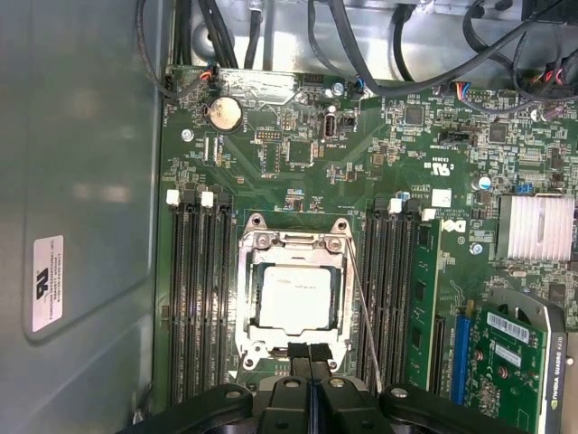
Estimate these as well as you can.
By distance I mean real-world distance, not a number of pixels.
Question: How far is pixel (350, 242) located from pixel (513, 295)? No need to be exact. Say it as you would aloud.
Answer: ninety-seven millimetres

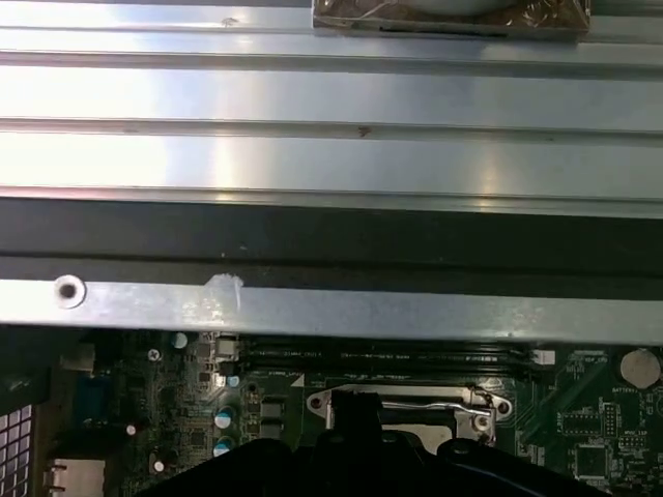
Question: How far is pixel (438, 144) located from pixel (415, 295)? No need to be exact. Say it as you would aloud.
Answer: two hundred one millimetres

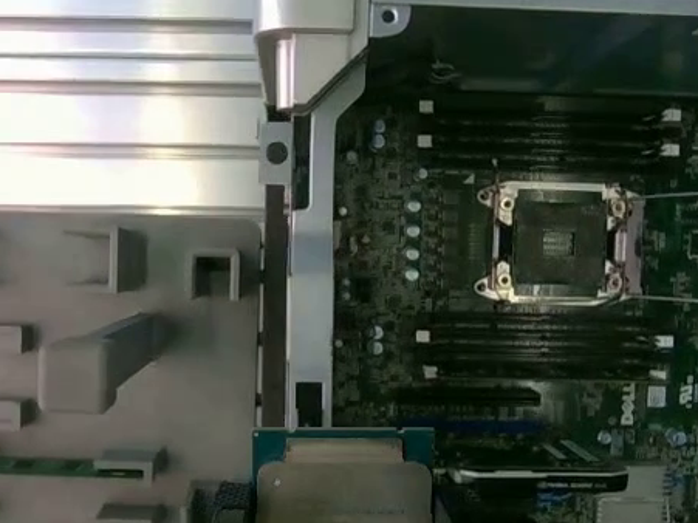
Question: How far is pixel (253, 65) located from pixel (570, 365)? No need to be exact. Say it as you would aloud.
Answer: two hundred seventy-six millimetres

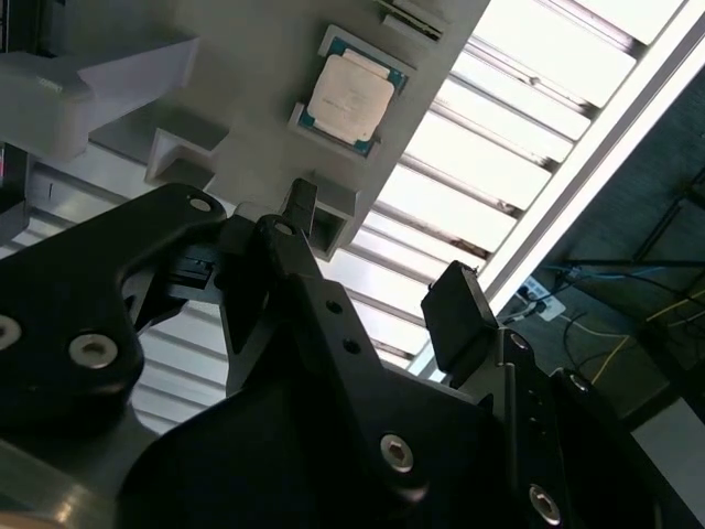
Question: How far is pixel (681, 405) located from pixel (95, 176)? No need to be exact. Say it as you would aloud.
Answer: one thousand nine hundred five millimetres

